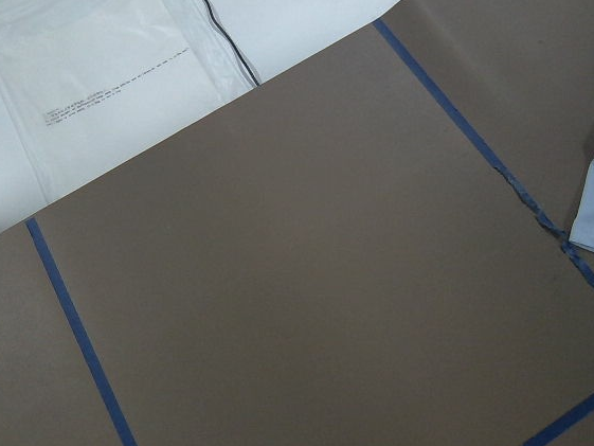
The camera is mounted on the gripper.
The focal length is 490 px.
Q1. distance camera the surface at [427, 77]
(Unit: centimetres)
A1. 49 centimeters

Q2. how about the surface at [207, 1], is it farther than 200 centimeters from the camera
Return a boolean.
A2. false

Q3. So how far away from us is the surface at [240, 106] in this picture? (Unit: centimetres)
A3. 50 centimeters

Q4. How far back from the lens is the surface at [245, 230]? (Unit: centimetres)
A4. 46 centimeters

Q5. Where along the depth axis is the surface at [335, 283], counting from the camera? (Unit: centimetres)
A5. 44 centimeters

